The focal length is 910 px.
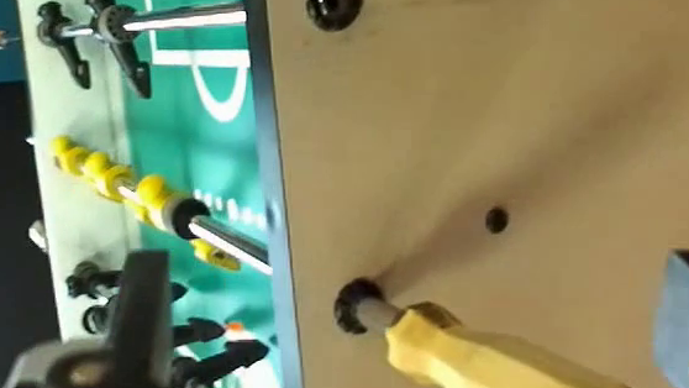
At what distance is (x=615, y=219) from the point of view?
53.9 centimetres

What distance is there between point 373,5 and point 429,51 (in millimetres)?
39

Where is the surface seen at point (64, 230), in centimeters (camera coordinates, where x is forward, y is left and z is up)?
(99.9, 31.7, -4.1)

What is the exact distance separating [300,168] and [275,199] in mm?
20

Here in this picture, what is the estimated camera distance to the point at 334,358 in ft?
1.480

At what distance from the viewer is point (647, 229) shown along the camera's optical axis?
21.72 inches

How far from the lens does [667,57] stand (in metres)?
0.550

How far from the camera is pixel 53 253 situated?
100.8cm

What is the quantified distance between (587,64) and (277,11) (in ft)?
0.632

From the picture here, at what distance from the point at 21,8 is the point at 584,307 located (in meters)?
0.688

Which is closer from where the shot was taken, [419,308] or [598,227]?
[419,308]

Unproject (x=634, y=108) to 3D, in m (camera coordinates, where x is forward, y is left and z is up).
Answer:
(0.539, -0.163, 0.049)

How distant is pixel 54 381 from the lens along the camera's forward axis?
11.1 cm

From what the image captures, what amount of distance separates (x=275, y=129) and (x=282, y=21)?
5.0 cm

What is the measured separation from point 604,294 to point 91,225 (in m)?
0.629

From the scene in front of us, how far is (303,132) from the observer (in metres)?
0.427

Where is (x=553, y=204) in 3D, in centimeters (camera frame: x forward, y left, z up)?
(51.0, -11.2, -0.6)

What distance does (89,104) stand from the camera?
3.168 ft

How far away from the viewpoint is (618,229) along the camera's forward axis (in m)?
0.541
